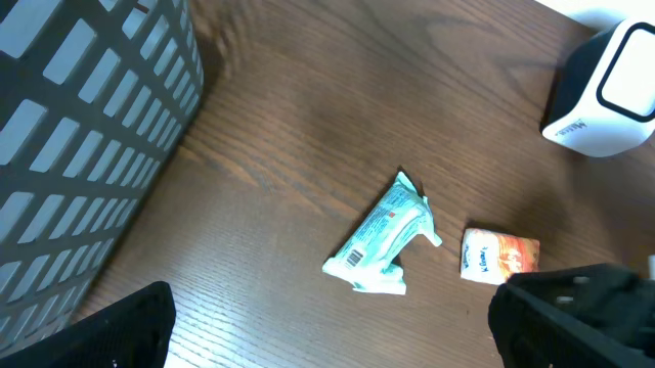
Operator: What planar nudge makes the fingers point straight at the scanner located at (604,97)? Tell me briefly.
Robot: About 27.3 cm to the right and 0.6 cm up.
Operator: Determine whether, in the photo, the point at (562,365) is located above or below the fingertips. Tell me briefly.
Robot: The point at (562,365) appears below the fingertips in the photo.
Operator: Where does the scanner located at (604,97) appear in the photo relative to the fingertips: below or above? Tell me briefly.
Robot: The scanner located at (604,97) appears above the fingertips in the photo.
